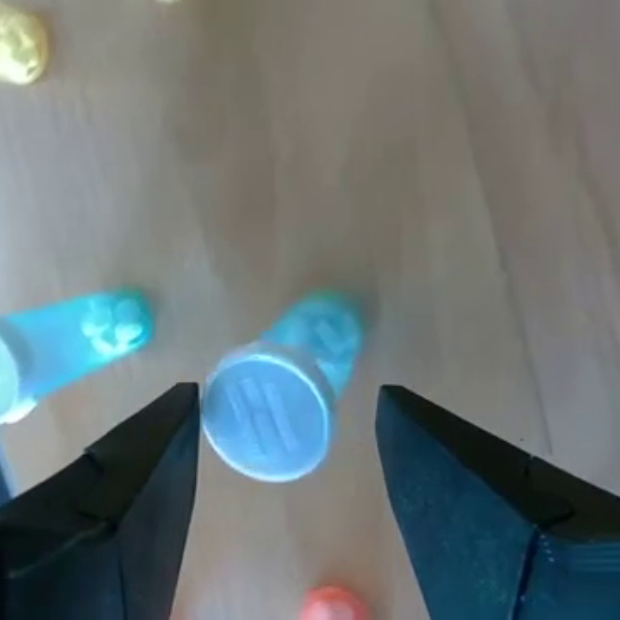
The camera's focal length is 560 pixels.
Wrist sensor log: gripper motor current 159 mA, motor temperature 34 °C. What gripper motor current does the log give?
159 mA
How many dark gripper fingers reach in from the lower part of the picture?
Two dark gripper fingers are visible.
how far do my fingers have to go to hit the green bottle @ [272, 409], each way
Left 0.6 centimeters; up 0.6 centimeters; back 1.0 centimeters
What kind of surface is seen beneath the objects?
They are on a pale, wood-grained surface.
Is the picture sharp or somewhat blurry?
The picture is somewhat blurry, with soft edges and little fine detail.
